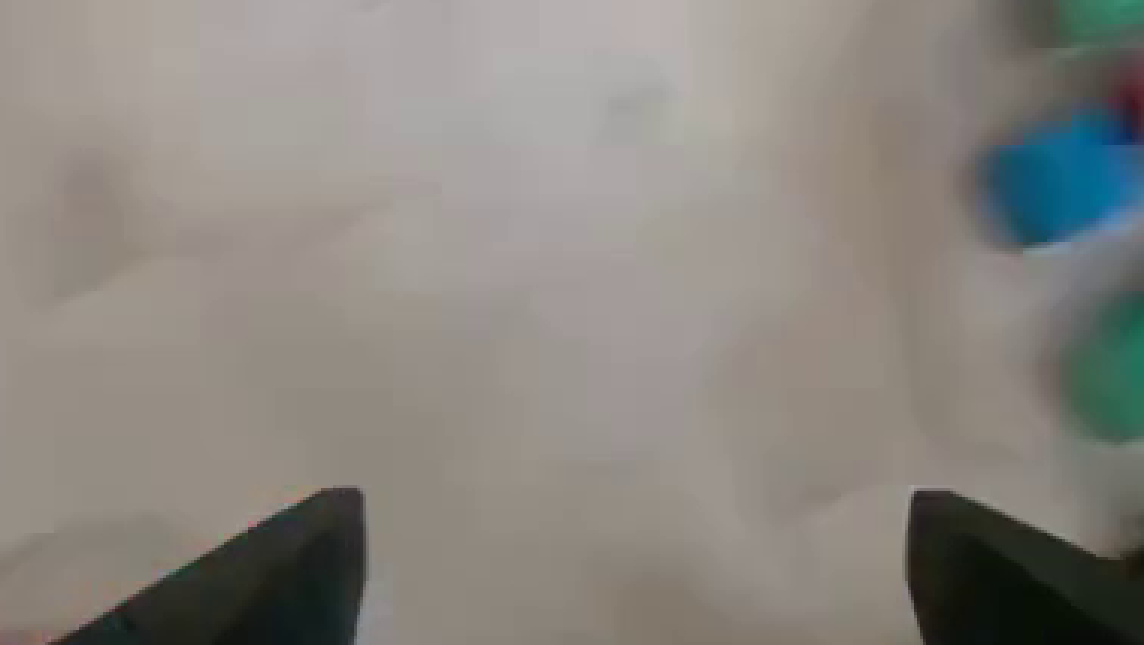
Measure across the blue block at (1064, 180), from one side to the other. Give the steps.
Real span ≈ 3.1 cm
Edges: (1042, 128), (1085, 229)
Span in the image = √((1085 - 1042)² + (229 - 128)²) = 110 px
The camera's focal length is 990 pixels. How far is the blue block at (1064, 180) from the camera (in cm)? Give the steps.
Distance from the camera = focal length · real span / span in the image = 990 · 3.1 / 110 = 27.9 cm
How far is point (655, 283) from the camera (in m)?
0.26
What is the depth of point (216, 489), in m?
0.24
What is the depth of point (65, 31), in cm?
21.9
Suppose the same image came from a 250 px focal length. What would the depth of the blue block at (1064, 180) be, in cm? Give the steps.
Distance from the camera = focal length · real span / span in the image = 250 · 3.1 / 110 = 7.0 cm
